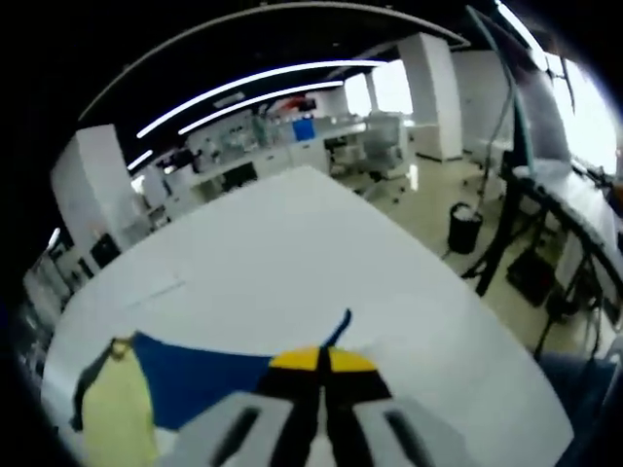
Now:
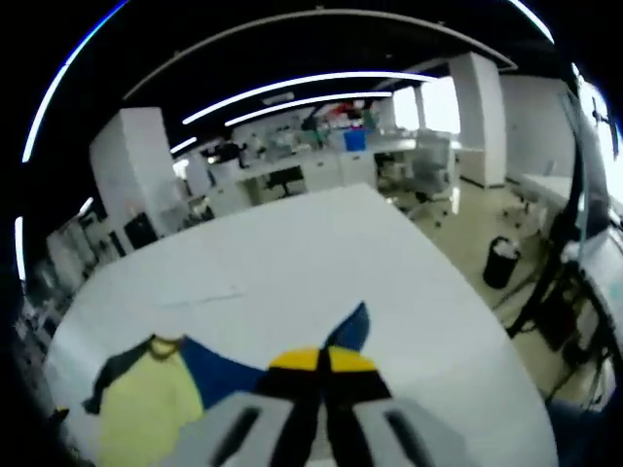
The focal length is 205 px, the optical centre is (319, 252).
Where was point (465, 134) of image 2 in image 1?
[418, 112]
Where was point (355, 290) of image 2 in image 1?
[286, 259]
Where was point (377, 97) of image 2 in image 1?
[328, 88]
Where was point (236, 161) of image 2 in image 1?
[189, 166]
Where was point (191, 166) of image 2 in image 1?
[147, 179]
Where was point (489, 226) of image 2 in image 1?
[448, 195]
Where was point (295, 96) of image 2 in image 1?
[245, 96]
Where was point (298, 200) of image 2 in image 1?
[247, 190]
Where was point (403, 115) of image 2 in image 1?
[355, 102]
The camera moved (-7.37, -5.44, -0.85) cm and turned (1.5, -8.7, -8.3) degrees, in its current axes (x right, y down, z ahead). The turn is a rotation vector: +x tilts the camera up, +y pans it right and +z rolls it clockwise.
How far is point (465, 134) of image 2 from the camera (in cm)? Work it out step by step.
Same point in image 1: (418, 112)
Lens distortion: too large to triangulate
Estimated depth ~ 266.4 cm
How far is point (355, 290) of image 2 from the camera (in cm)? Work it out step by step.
Same point in image 1: (286, 259)
Lens distortion: small
Without the rotation = (286, 259) rotated by (-1.5, 8.7, 8.3) degrees = (316, 262)
Shift in x = 316 - 355 = -39 px
Pixels from centre = 316 - 319 = -3 px
Depth = (focal length * move right - pixels from centre * move ahead) / shift = (205 * (-7.37) - (-3) * (-0.85)) / (-39) = (-1510.85 - 2.55) / (-39) = -1513.4 / (-39) = 38.8 cm
